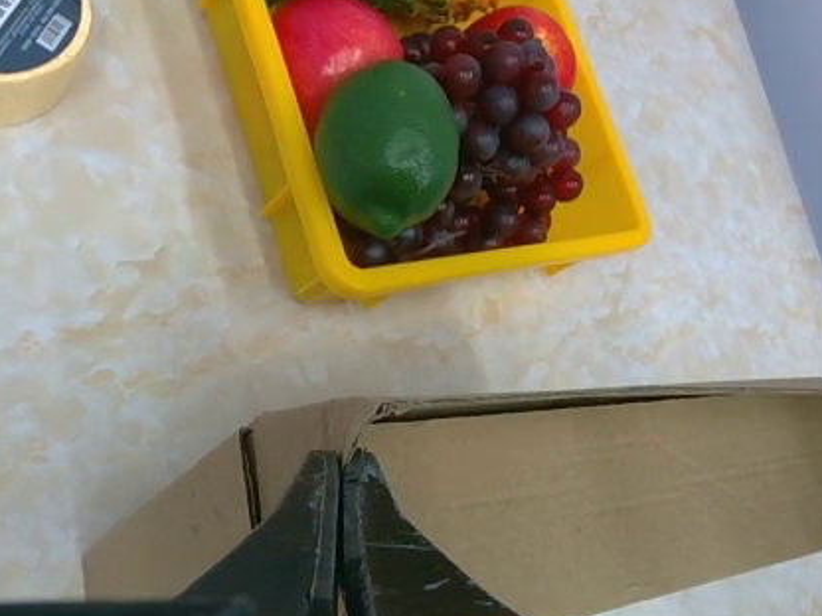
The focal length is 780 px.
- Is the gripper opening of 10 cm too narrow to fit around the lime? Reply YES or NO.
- NO
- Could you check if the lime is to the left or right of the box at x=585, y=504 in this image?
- left
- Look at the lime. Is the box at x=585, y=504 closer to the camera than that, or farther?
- closer
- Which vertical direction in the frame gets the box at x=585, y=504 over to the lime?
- up
